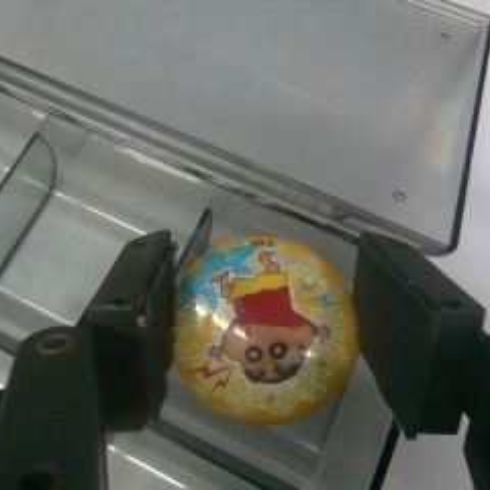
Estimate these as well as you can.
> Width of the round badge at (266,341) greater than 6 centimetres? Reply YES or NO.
NO
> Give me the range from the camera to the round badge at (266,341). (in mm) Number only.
84
